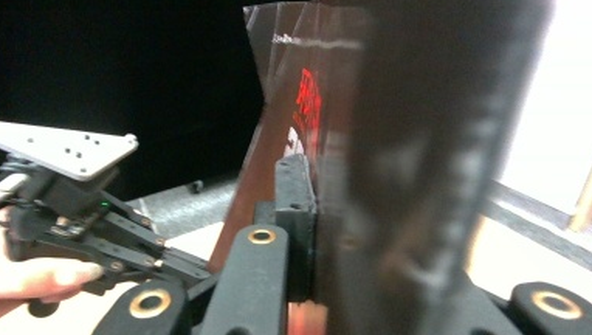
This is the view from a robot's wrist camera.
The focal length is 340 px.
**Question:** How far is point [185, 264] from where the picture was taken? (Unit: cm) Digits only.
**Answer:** 25.3

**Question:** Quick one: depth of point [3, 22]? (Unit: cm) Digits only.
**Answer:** 89.4

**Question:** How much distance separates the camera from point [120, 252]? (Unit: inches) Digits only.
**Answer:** 9.2

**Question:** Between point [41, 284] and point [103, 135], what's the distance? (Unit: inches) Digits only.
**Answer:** 4.0

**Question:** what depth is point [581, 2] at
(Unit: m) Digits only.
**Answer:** 1.113

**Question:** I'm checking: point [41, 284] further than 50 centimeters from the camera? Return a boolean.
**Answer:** false

